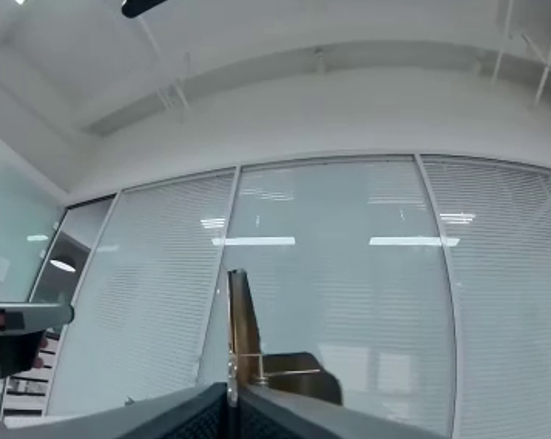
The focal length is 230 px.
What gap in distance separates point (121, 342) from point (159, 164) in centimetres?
154.4

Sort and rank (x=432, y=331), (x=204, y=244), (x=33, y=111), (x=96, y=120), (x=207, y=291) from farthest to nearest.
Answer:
(x=96, y=120) > (x=33, y=111) > (x=204, y=244) > (x=207, y=291) > (x=432, y=331)

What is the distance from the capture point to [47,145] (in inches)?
75.75

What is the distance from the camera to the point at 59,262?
5.492 feet

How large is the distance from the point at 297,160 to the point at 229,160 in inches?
19.89

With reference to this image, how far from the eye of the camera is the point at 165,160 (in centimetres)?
194.7

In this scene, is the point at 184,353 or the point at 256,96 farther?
the point at 256,96

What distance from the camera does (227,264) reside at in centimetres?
121.3

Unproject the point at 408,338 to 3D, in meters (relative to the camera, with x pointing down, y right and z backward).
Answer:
(0.465, 0.583, -0.866)

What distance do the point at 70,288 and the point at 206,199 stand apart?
1.49m

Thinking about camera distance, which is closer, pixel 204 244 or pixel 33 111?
pixel 204 244

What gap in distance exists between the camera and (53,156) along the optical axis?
6.555ft

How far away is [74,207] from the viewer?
203.1cm

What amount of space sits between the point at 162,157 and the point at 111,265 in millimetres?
1103

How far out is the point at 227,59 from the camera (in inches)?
80.40

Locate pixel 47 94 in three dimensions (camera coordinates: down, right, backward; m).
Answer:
(-1.694, -2.543, -1.907)

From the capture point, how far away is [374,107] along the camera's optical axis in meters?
1.88

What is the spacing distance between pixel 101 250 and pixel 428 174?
2.30 meters

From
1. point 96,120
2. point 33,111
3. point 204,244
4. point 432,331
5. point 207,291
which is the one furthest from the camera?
point 96,120

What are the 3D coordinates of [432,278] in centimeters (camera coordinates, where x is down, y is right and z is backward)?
(23.8, 74.8, -101.0)

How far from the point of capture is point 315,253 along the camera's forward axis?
1.18 metres

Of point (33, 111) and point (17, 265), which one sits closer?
point (17, 265)

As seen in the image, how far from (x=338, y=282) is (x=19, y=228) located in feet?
9.10
